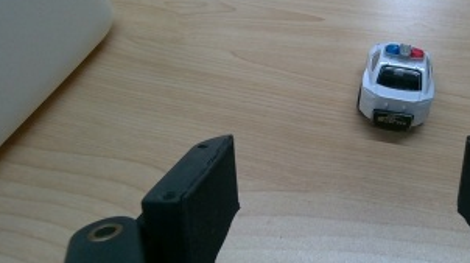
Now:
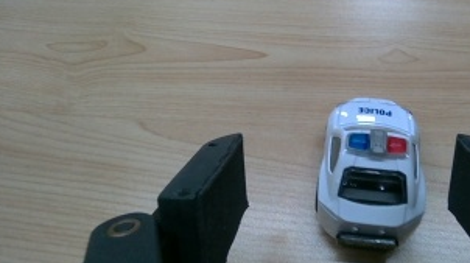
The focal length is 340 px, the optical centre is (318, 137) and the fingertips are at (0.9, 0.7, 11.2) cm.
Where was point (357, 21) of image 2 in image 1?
[391, 3]
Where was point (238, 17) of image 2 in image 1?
out of view
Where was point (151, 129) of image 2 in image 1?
[240, 56]
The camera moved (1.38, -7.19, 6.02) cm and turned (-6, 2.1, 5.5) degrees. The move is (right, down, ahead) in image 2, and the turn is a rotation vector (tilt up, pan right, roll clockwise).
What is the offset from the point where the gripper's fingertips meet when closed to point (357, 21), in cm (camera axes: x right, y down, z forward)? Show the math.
In image 1: (391, 3)
Lens distortion: small
Without the rotation = (391, 3) rotated by (6, -2.1, -5.5) degrees = (366, -45)
Shift in y = -45 - 21 = -66 px
Pixels from centre = -45 - 137 = -182 px
Depth = (focal length · move down - pixels from centre · move ahead) / shift = (340 · (-7.19) - (-182) · 6.02) / (-66) = (-2444.6 - (-1095.64)) / (-66) = -1348.96 / (-66) = 20.4 cm
Right of the camera = (x - centre x) · depth / focal length = (357 - 318) · 20.4 / 340 = 2.3 cm
Down from the camera = (y - centre y) · depth / focal length = (21 - 137) · 20.4 / 340 = -7.0 cm
Offset = (right, down, depth) - fingertips = (2.3, -7.0, 20.4) - (0.9, 0.7, 11.2) = (1.4, -7.7, 9.2) cm
Between the fingers? no
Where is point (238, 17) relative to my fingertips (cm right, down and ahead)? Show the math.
In image 1: out of view, so can't triangulate
Depth ≈ 20.8 cm
Right of the camera = (x - centre x) · depth / focal length = (238 - 318) · 20.8 / 340 = -4.9 cm
Down from the camera = (y - centre y) · depth / focal length = (17 - 137) · 20.8 / 340 = -7.3 cm
Offset = (right, down, depth) - fingertips = (-4.9, -7.3, 20.8) - (0.9, 0.7, 11.2) = (-5.8, -8.0, 9.6) cm
Between the fingers? no
